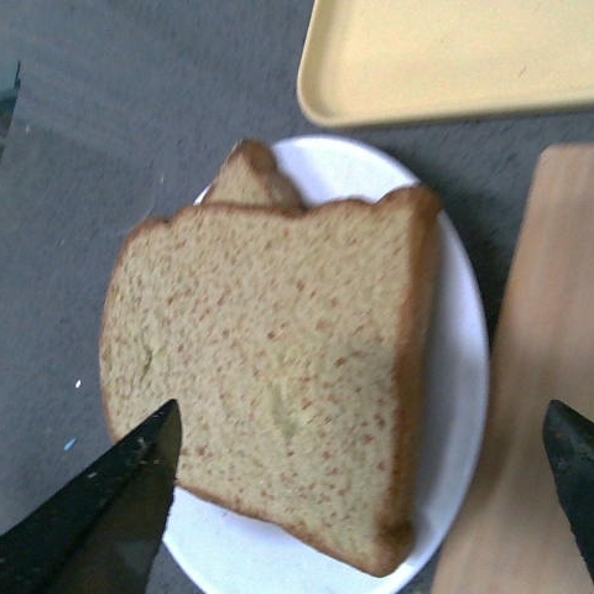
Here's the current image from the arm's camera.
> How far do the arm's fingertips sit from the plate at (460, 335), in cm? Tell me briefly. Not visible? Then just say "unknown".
Distance from the fingertips to the plate at (460, 335): 6.2 centimeters.
